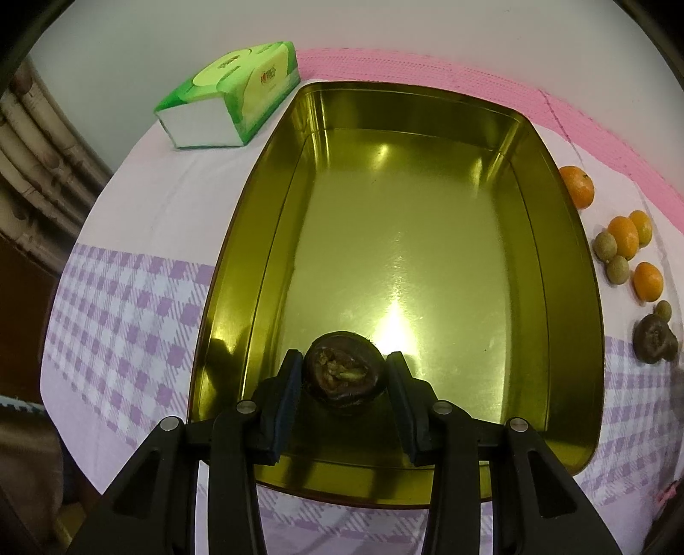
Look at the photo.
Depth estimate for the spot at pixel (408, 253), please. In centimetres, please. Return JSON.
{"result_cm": 14.6}

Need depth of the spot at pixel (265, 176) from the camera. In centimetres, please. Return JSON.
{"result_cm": 12.5}

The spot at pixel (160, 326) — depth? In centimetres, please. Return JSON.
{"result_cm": 13.7}

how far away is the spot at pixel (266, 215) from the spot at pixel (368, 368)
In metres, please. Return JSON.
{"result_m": 0.095}

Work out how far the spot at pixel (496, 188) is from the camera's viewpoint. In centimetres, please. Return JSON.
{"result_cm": 16.1}

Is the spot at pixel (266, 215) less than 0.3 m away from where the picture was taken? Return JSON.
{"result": true}

